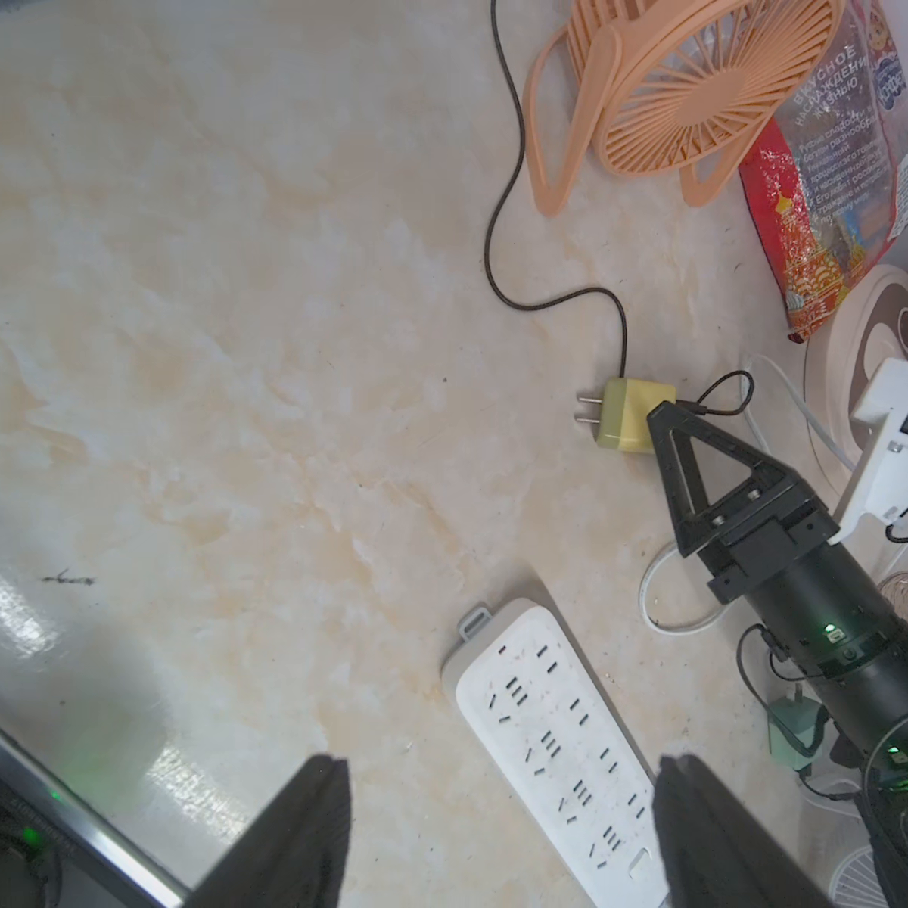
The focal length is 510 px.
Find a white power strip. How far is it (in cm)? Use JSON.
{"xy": [563, 756], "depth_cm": 30.9}
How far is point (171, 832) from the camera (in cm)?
23.7
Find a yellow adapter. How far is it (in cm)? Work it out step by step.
Position in the image: (626, 414)
Endpoints: (619, 450), (630, 379)
Size in the image = √((630 - 619)² + (450 - 379)²) = 72 px
Physical size ≈ 4.3 cm
Distance = focal length × physical size / size in the image = 510 × 4.3 / 72 = 30.5 cm
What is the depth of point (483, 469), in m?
0.310
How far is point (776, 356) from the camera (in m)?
0.431
